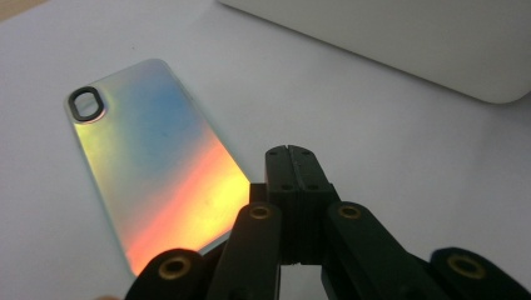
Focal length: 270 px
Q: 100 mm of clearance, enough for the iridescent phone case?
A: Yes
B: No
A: A: Yes
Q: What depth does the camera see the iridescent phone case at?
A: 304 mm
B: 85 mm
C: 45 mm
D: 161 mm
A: D: 161 mm
